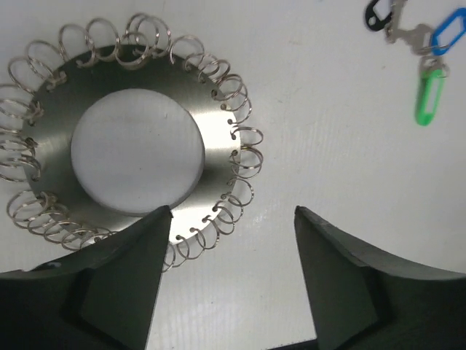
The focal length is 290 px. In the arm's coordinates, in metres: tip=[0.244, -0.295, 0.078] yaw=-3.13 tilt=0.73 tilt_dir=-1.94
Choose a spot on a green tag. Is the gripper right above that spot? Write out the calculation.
Green tag: at (432, 82)
Going straight down, the gripper lands at: (204, 183)
Gap right in the picture ~ 0.206 m
Gap up in the picture ~ 0.078 m
Picture right, in the arm's axes = (cos(yaw), sin(yaw)) = (cos(-3.13), sin(-3.13)) = (-1.000, -0.012)
Picture up, in the arm's axes = (-sin(yaw), cos(yaw)) = (0.012, -1.000)
Move = gap right * picture right + gap up * picture up = 0.206 * (-1.000, -0.012) + 0.078 * (0.012, -1.000) = (-0.205, -0.080) m
Goal = tip + move = (0.244, -0.295) + (-0.205, -0.080) = (0.039, -0.375) m
Length of the move = sqrt((-0.205)**2 + (-0.080)**2) = 0.220 m
Lined up (within 0.02 m)? 0.220 >= 0.02, so no
